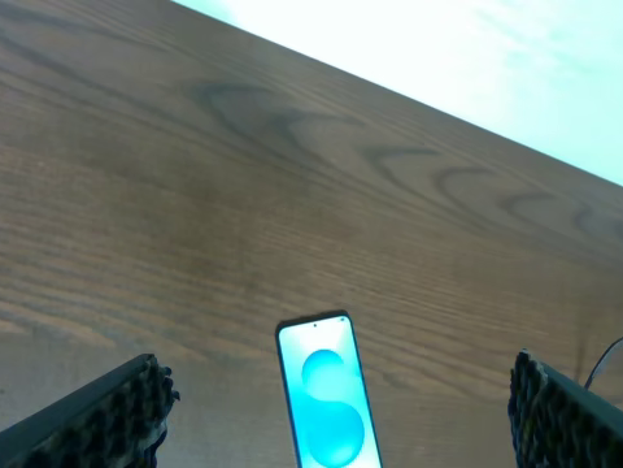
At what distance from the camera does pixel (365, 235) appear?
about 17.8 inches
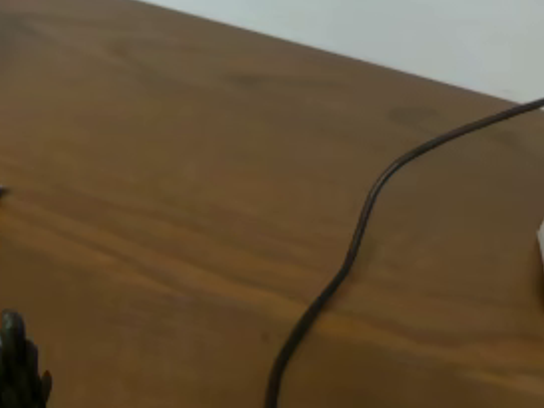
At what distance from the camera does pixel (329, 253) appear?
about 14.8 inches
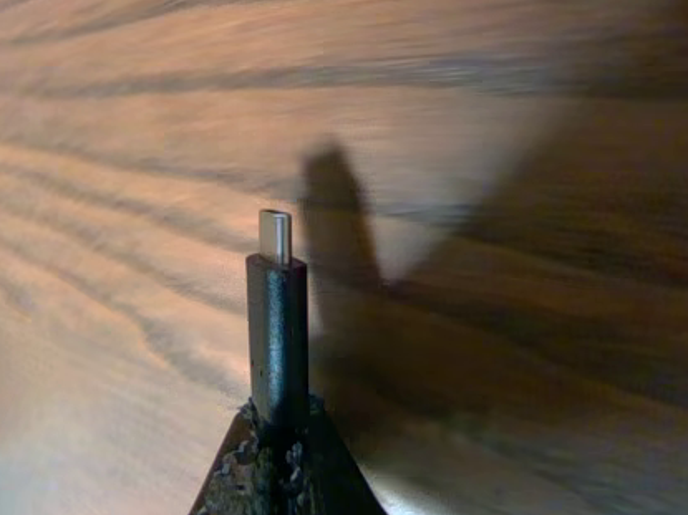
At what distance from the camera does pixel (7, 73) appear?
about 4.6 inches
